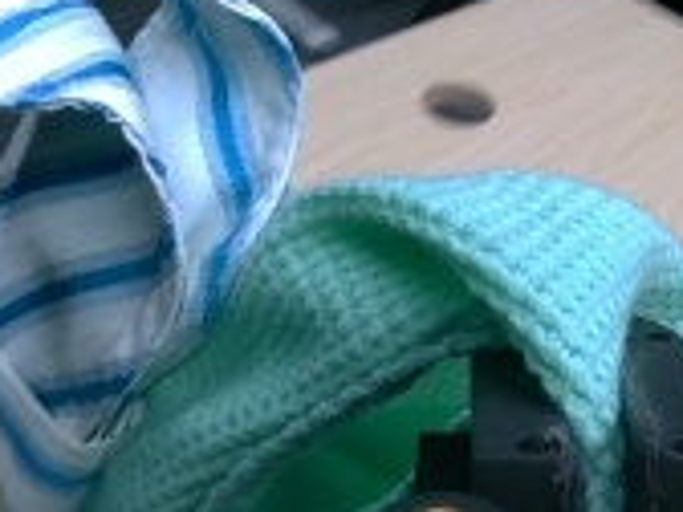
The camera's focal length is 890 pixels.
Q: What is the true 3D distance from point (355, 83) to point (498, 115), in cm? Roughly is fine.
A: approx. 10 cm
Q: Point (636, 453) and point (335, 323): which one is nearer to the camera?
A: point (636, 453)
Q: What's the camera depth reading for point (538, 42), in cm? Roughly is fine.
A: approx. 66 cm
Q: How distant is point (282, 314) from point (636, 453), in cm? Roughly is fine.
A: approx. 5 cm
